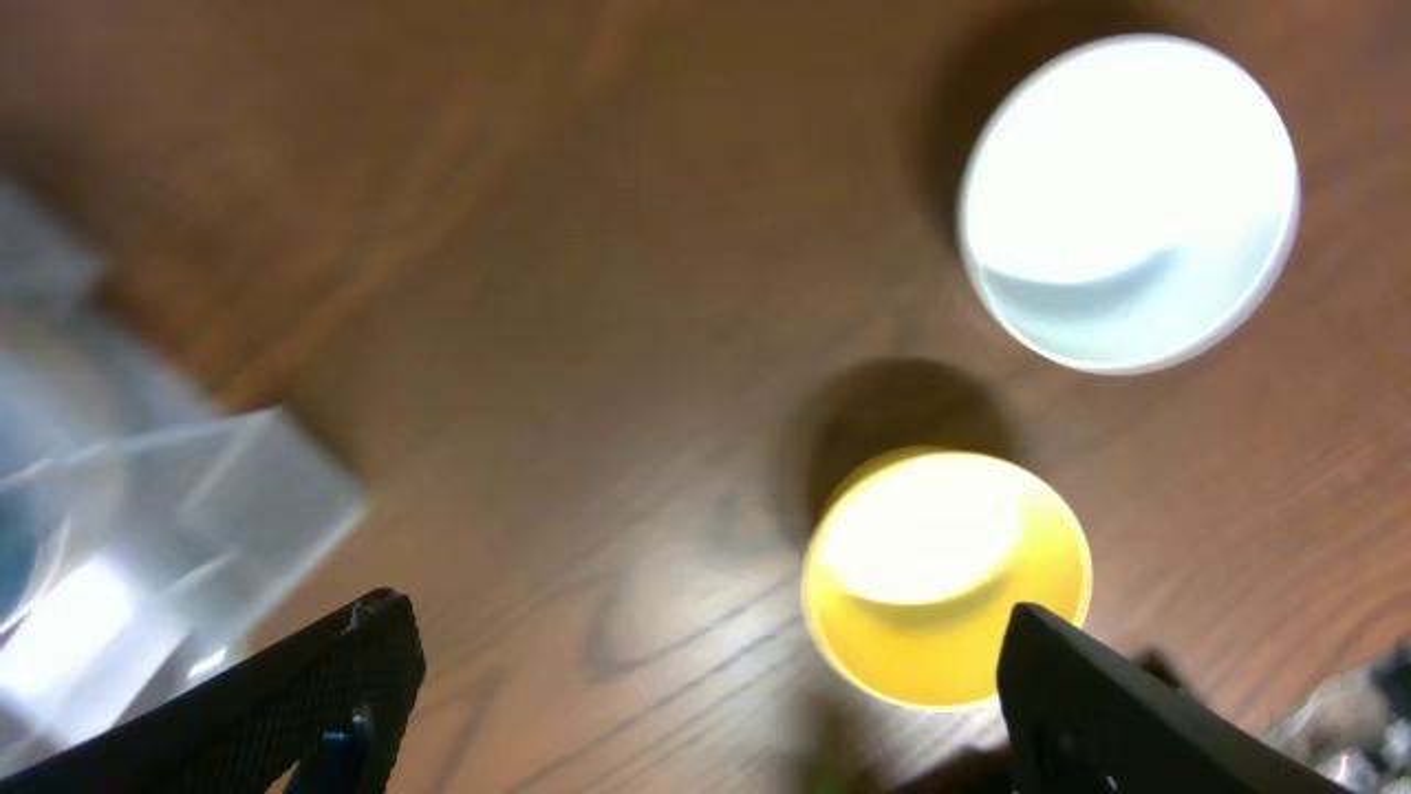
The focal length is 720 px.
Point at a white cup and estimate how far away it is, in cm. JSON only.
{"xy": [1129, 219], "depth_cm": 30.5}
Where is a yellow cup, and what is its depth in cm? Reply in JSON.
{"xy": [949, 541], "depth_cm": 34.1}
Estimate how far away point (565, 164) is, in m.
0.315
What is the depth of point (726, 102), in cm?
30.5
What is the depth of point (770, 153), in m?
0.309
